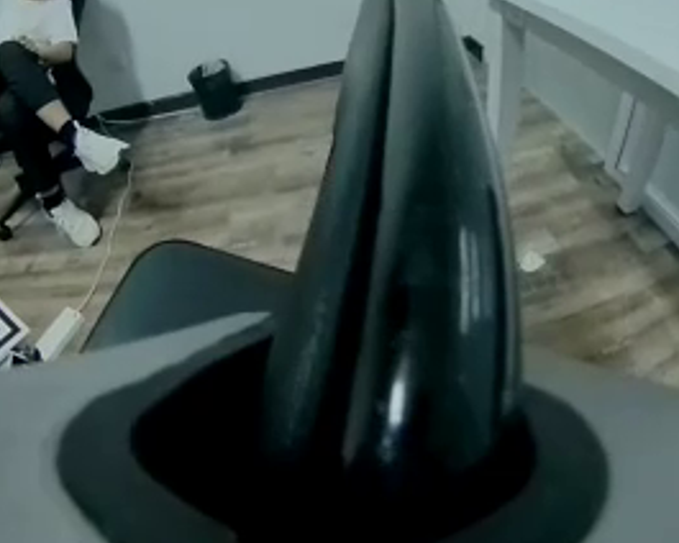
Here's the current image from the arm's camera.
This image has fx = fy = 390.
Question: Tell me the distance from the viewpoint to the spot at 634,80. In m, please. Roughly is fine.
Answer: 0.31

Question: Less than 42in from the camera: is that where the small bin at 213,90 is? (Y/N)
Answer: N

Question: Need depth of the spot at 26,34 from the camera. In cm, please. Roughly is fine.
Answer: 118

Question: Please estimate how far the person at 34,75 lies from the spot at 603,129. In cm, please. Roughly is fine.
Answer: 197

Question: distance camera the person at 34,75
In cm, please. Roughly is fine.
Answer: 96

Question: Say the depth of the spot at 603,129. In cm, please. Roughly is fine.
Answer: 114

